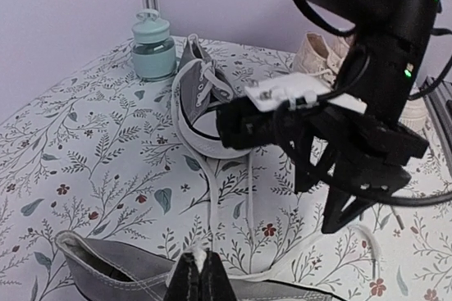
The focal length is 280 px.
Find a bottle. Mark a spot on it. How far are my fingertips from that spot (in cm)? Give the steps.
Where the fingertips would meet: at (200, 263), depth ≈ 9.4 cm
Bottle: at (153, 47), depth ≈ 46.7 cm
Forward = object depth - fingertip depth = 46.7 - 9.4 = 37.3 cm
Right of the fingertips ≈ -7.9 cm
Down from the fingertips ≈ -18.0 cm
Total distance = √(forward² + right² + down²) = √(37.3² + (-7.9)² + (-18.0)²) = 42.2 cm
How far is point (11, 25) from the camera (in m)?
0.390
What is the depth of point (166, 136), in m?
0.375
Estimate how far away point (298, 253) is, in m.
0.230
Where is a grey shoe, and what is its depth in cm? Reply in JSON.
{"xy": [118, 277], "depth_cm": 17.3}
